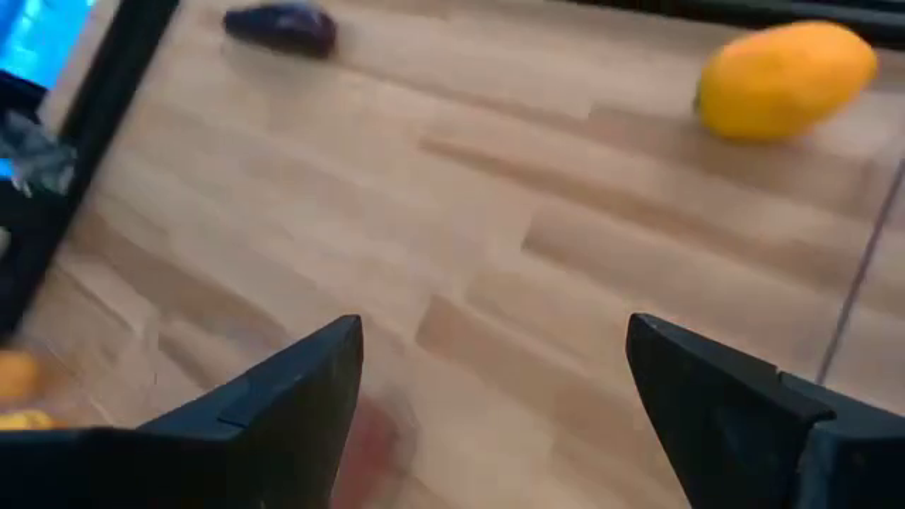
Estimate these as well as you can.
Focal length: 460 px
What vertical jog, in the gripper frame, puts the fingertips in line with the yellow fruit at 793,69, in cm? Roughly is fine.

6 up

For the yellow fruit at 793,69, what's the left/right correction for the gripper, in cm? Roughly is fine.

15 right

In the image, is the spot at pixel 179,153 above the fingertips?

yes

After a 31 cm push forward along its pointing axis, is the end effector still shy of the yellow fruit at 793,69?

no

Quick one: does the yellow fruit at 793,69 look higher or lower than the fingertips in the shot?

higher

